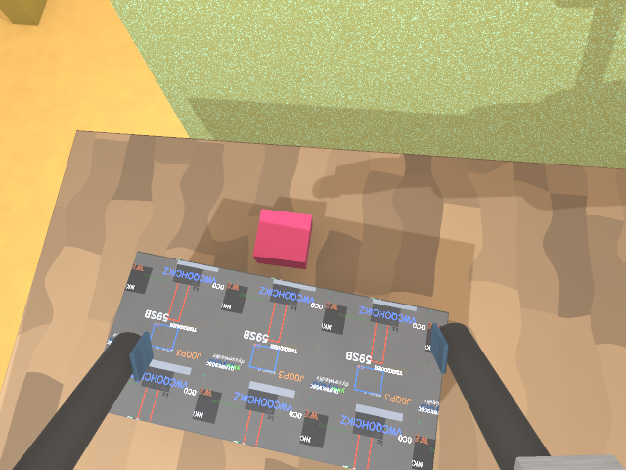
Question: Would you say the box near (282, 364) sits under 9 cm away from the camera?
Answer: no

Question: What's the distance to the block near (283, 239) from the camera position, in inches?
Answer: 11.9

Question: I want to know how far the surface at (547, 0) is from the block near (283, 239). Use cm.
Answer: 32.5

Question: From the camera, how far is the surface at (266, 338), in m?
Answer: 0.228

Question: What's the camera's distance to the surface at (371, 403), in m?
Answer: 0.217

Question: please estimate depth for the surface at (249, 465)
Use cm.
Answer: 28.0

